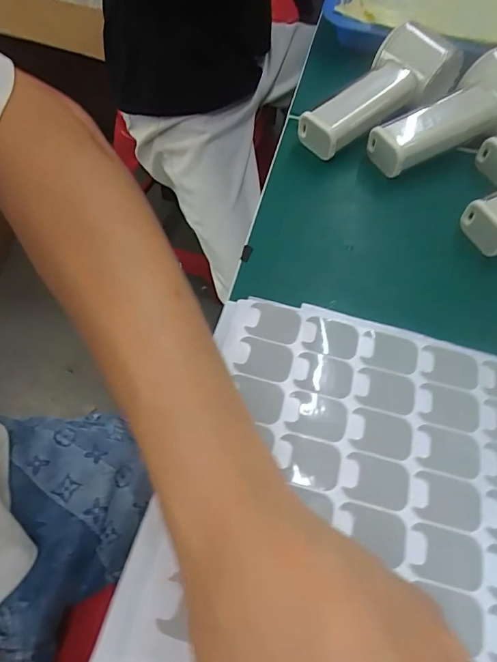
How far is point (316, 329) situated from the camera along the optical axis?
270mm

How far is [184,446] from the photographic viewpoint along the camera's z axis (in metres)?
0.146

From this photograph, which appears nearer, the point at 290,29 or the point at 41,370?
the point at 290,29

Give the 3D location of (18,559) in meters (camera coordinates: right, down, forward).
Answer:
(-0.181, 0.181, 0.335)

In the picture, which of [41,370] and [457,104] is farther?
[41,370]

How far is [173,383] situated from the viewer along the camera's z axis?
15.6 cm

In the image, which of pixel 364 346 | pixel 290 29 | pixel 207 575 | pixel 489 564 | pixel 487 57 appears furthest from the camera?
pixel 290 29

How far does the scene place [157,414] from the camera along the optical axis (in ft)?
0.494

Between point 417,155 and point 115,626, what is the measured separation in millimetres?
366

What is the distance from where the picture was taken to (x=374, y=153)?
34.5cm

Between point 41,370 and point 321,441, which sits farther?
point 41,370

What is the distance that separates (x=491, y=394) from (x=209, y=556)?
19.9cm

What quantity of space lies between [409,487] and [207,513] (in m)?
0.134

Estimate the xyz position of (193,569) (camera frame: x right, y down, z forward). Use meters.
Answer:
(-0.017, 0.074, 0.132)

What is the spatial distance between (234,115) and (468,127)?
470 mm

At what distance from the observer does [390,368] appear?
0.257 meters

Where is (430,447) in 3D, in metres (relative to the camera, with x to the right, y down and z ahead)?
(0.101, 0.064, 0.234)

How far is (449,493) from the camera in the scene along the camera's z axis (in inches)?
8.75

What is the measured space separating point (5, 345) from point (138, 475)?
0.815m

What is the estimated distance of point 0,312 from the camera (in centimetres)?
106.2

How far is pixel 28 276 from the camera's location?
3.288ft

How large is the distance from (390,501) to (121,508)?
0.284 m

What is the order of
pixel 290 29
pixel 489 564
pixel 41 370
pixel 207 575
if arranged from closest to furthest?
pixel 207 575
pixel 489 564
pixel 290 29
pixel 41 370
